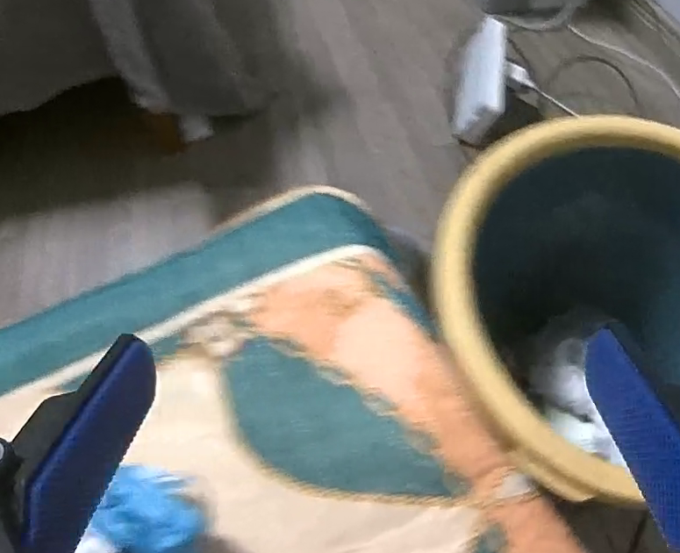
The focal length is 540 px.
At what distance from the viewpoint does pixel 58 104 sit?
80.0 centimetres

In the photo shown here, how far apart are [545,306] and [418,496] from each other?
0.905 ft

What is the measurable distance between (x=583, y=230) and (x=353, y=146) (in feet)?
1.267

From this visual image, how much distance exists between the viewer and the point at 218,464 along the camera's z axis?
0.256 metres

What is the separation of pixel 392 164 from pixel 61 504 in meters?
0.641

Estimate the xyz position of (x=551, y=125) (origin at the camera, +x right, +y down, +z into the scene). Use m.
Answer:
(0.139, -0.096, 0.325)

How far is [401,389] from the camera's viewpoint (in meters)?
0.266

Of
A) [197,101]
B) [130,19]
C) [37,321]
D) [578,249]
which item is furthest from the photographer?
[197,101]

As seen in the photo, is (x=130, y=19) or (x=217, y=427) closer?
(x=217, y=427)

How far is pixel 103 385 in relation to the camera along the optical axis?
0.095 metres

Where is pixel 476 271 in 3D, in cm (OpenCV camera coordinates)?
(8.1, -0.2, 31.5)

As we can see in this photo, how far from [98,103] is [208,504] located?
0.746m

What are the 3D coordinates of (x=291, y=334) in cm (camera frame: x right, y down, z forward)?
(-2.6, 3.1, 28.7)

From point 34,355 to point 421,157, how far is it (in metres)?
0.532

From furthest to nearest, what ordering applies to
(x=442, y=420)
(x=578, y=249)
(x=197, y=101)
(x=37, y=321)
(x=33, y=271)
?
(x=197, y=101)
(x=33, y=271)
(x=578, y=249)
(x=37, y=321)
(x=442, y=420)

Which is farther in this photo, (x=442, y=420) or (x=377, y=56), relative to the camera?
(x=377, y=56)

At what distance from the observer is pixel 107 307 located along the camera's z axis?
0.298 meters

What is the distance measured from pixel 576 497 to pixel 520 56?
761mm

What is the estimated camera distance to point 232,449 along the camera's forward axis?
0.260m

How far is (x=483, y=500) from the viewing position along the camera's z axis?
0.757 feet

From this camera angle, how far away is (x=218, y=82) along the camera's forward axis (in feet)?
2.192

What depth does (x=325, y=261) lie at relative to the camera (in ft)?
1.018

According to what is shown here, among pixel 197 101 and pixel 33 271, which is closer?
pixel 33 271
